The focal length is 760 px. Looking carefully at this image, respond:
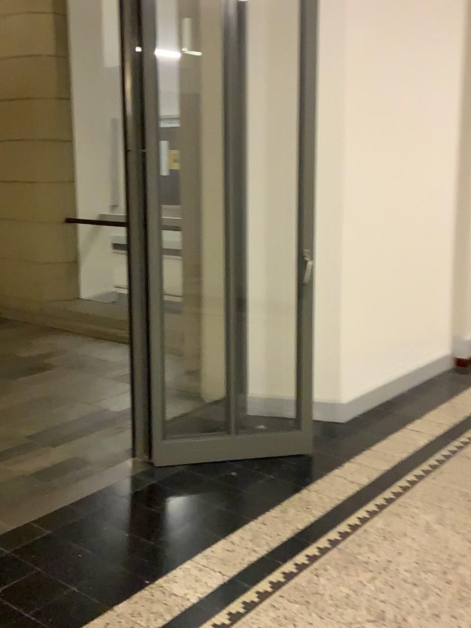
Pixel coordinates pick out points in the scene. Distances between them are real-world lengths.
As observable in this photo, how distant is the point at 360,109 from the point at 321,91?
346mm

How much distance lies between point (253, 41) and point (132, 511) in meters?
2.54

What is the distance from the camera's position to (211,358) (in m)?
4.25

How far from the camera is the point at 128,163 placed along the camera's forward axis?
3.51 m

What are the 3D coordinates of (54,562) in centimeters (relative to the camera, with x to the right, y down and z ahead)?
(-69, 94, 292)

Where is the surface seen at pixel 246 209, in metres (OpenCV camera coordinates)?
(0.06, -0.58, 4.18)

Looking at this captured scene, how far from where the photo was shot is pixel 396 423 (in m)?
4.40

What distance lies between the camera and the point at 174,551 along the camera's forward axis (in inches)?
118

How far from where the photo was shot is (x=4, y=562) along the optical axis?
292cm

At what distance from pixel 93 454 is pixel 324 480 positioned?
47.2 inches

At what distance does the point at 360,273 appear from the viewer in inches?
175

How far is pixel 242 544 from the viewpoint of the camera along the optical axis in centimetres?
305

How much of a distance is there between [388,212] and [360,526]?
6.92 ft

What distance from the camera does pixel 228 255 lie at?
12.3ft

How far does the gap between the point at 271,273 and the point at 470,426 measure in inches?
56.0

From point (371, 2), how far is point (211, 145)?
4.63ft

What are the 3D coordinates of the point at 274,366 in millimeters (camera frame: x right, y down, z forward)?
(232, 305, 4485)

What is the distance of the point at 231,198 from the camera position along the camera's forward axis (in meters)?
3.67
